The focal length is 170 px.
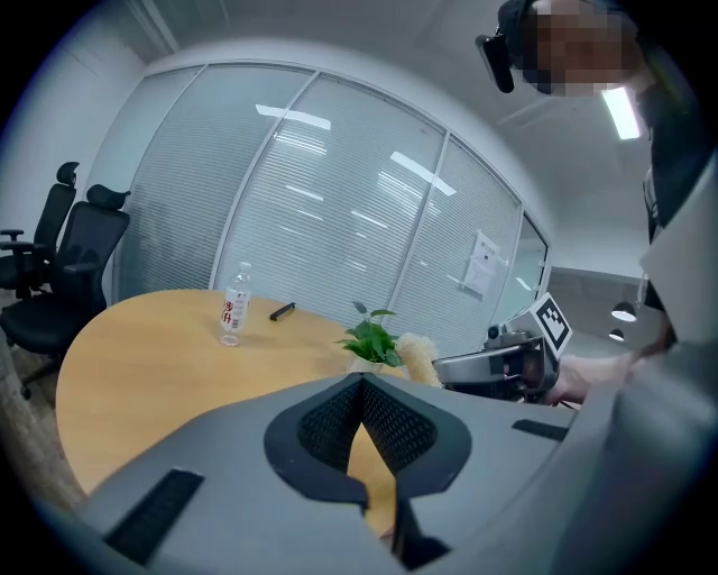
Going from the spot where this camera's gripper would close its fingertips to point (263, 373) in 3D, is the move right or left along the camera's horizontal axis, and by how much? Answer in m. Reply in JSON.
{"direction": "left", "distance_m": 0.236}

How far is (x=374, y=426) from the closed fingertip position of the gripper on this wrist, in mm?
39

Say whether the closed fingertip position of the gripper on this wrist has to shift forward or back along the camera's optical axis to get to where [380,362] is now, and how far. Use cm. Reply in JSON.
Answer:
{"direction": "forward", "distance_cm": 30.8}

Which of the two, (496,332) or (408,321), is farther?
(408,321)

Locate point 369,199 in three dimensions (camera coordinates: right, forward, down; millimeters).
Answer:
(71, 967, -549)

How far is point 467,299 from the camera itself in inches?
45.69

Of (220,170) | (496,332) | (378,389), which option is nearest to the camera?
(378,389)

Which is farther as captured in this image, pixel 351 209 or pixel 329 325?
pixel 351 209

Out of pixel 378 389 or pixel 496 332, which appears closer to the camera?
pixel 378 389

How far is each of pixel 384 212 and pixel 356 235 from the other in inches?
9.11

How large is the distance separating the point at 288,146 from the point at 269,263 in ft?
2.470

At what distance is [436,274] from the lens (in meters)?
1.096

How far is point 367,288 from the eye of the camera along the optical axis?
1.036 meters

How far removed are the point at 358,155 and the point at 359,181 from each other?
0.186 metres

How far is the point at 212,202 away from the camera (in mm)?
804

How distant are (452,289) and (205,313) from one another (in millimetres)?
1380

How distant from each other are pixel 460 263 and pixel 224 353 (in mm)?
1370

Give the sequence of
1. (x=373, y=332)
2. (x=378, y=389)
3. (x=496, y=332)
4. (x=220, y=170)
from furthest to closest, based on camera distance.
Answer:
(x=220, y=170) > (x=373, y=332) > (x=496, y=332) > (x=378, y=389)

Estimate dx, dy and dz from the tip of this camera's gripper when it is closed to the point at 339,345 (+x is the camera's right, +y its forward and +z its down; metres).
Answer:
(-0.083, 0.547, 0.173)

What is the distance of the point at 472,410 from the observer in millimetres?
50

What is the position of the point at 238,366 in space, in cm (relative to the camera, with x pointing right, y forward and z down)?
(-28.6, 33.5, 18.6)

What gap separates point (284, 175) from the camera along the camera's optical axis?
2.824ft

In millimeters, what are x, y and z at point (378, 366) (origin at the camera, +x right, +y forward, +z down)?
(53, 416, 203)

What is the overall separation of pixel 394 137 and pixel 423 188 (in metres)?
0.416

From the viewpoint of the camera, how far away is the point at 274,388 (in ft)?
1.063

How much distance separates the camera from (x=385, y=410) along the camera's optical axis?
0.254 ft

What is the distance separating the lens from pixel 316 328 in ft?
2.460
